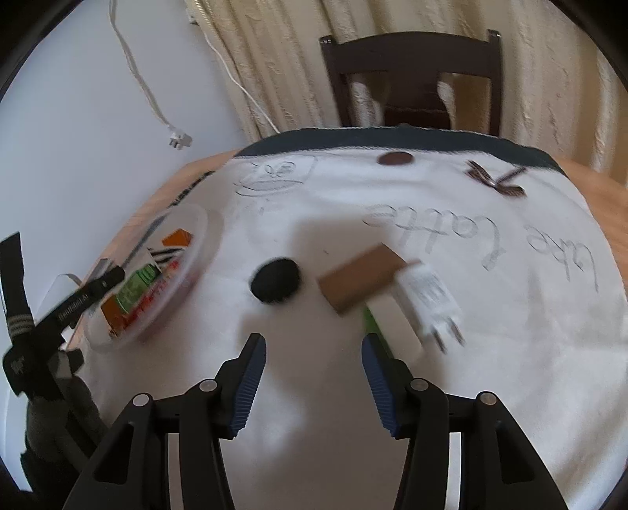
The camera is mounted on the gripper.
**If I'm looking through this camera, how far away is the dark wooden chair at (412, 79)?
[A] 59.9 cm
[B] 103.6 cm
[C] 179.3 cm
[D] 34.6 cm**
[D]

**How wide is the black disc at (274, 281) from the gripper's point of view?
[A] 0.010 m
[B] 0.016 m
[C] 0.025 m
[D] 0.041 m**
[D]

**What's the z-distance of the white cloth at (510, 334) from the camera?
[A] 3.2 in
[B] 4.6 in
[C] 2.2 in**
[B]

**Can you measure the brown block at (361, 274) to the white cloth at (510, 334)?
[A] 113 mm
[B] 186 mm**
[A]

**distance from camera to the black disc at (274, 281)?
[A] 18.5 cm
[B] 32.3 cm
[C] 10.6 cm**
[A]

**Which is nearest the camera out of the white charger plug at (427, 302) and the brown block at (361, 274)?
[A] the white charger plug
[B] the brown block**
[A]

